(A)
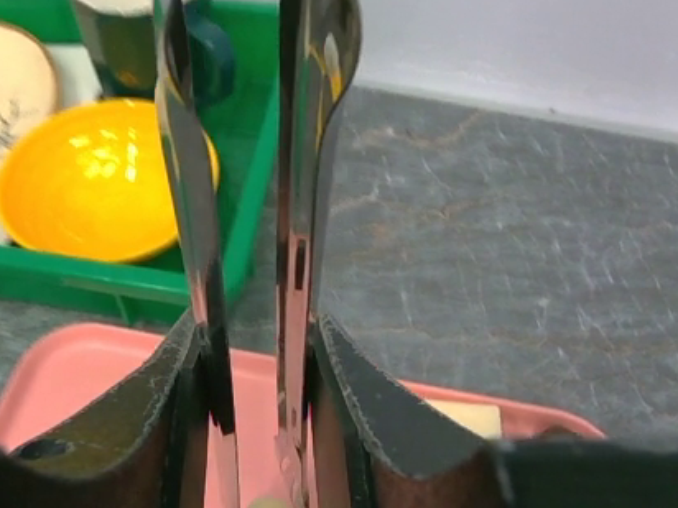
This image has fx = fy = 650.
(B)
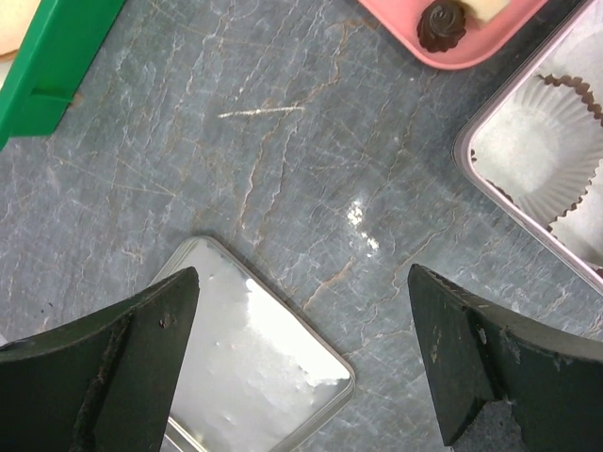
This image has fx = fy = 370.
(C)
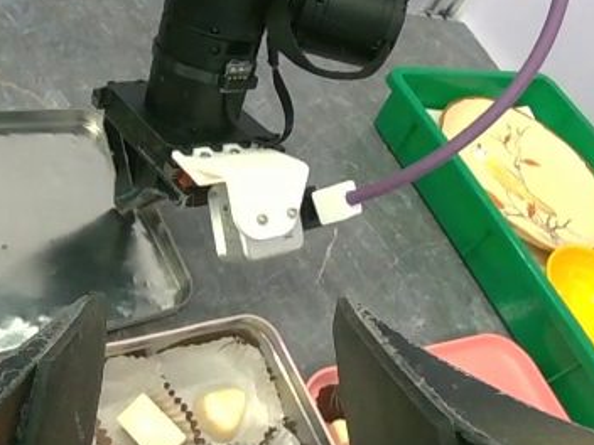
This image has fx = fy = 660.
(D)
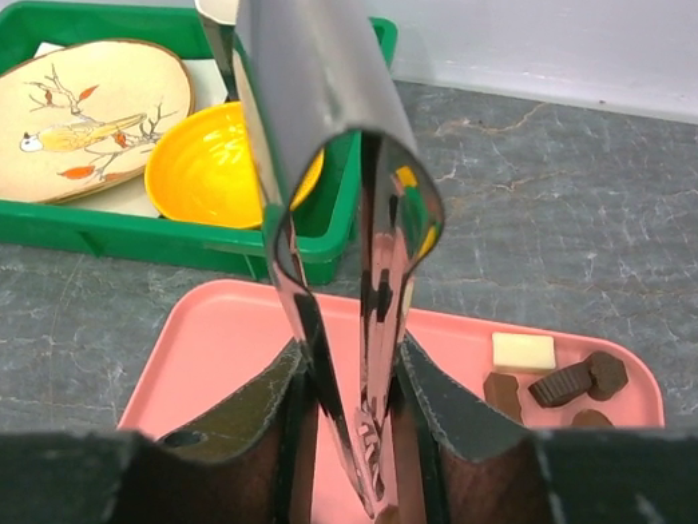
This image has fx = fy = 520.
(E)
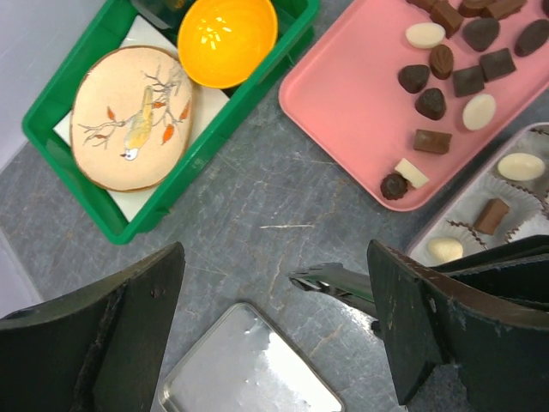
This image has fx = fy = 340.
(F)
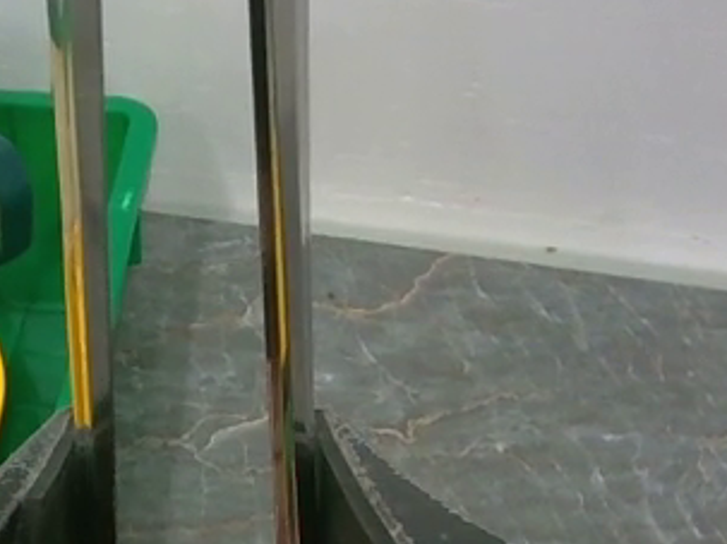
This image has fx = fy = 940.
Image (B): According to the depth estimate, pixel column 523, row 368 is 7 cm from the camera.
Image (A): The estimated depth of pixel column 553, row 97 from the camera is 50 cm.
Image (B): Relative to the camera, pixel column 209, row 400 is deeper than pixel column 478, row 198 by 9 cm.
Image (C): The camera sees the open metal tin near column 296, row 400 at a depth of 39 cm.
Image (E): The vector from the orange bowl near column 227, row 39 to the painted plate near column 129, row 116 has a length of 17 cm.
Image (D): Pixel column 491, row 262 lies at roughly 37 cm from the camera.
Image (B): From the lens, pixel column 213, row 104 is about 28 cm away.
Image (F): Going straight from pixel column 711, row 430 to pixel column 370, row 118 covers 19 cm.
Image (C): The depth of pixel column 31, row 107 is 49 cm.
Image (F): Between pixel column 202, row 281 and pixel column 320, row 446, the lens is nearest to pixel column 320, row 446.
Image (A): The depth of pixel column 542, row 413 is 33 cm.
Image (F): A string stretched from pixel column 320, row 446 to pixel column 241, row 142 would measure 33 cm.
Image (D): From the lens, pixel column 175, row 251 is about 36 cm away.
